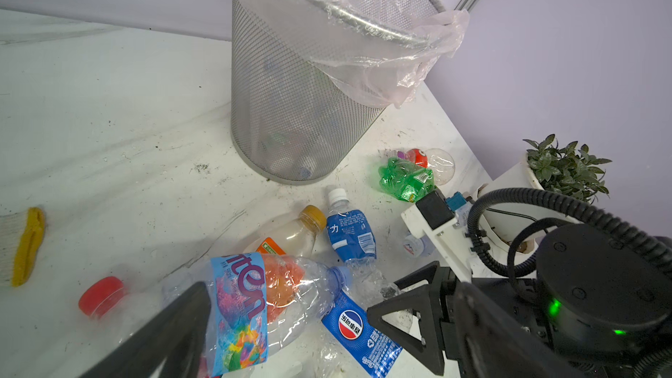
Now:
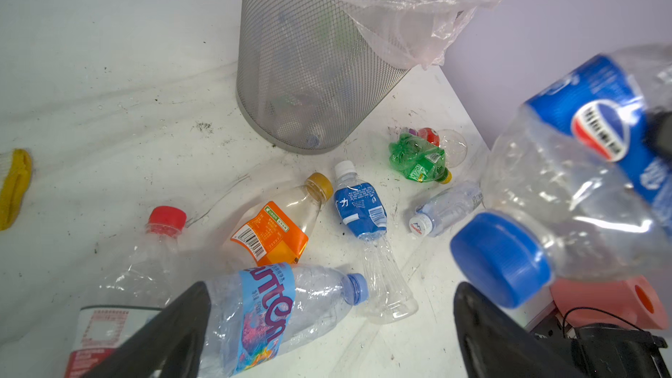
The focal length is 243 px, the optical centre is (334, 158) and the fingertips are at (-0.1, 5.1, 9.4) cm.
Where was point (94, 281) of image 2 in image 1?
[103, 328]
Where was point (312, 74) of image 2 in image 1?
[298, 117]
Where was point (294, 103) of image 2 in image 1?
[284, 142]
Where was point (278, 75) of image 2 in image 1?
[268, 119]
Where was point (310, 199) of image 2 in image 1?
[305, 231]
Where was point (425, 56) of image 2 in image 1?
[396, 98]
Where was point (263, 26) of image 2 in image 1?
[250, 80]
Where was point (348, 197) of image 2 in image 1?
[338, 223]
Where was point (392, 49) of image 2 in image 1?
[366, 95]
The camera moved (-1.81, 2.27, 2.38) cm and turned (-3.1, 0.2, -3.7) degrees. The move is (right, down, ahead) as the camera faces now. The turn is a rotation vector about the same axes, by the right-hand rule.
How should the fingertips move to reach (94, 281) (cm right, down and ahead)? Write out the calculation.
In image 1: (103, 328)
Lens distortion: small, but non-square pixels can throw off triangulation
Depth ≈ 22.4 cm
Right of the camera ≈ -22.2 cm
Down from the camera ≈ 10.7 cm
Offset = (right, down, depth) - fingertips = (-22.2, 10.7, 22.4) - (-0.1, 5.1, 9.4) = (-22.1, 5.6, 13.0) cm
Between the fingers? no
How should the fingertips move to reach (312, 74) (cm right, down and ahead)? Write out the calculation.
In image 1: (298, 117)
Lens distortion: small, but non-square pixels can throw off triangulation
Depth ≈ 27.3 cm
Right of the camera ≈ -2.5 cm
Down from the camera ≈ -8.7 cm
Offset = (right, down, depth) - fingertips = (-2.5, -8.7, 27.3) - (-0.1, 5.1, 9.4) = (-2.4, -13.8, 17.9) cm
Between the fingers? no
